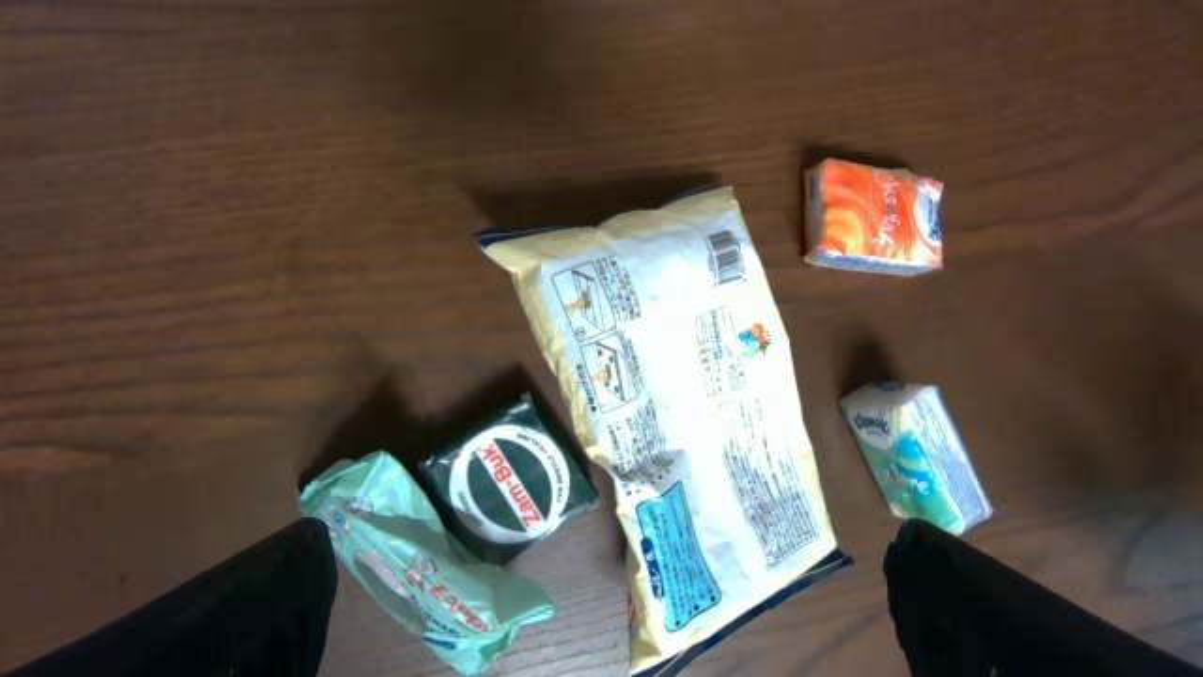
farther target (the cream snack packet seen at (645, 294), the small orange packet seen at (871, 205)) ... the small orange packet
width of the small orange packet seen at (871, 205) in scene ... 69 millimeters
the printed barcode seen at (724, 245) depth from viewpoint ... 283 millimeters
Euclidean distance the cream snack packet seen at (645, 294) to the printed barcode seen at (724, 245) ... 48 millimeters
